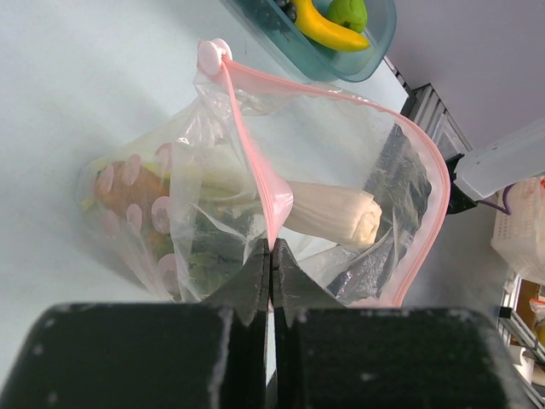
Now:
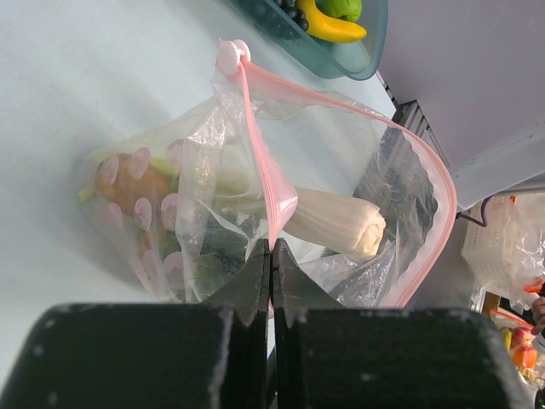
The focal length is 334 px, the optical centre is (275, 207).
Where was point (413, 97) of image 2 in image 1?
[427, 81]
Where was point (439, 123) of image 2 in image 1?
[458, 106]
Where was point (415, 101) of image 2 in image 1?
[430, 85]
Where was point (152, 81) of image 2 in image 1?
[147, 88]
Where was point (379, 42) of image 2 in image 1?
[382, 27]
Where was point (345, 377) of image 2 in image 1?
on the gripper
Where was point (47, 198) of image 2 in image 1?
[51, 209]
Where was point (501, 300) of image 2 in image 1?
[542, 288]
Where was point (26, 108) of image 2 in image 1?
[28, 125]
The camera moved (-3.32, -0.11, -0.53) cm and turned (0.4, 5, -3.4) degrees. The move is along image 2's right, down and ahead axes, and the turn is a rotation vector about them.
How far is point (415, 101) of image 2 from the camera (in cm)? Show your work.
Match in image 1: (430, 85)
Lens distortion: small
Without the rotation = (430, 85) rotated by (-0.4, -5, 3.4) degrees = (402, 100)
Shift in x = 402 - 415 = -13 px
Pixels from centre = 402 - 275 = 127 px
Depth = (focal length * move right - pixels from centre * move ahead) / shift = (334 * (-3.32) - 127 * (-0.53)) / (-13) = (-1108.88 - (-67.31)) / (-13) = -1041.57 / (-13) = 80.1 cm
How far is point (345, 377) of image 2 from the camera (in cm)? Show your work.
Match in image 1: it moves with the camera, so can't triangulate
Depth by eye: about 3.0 cm
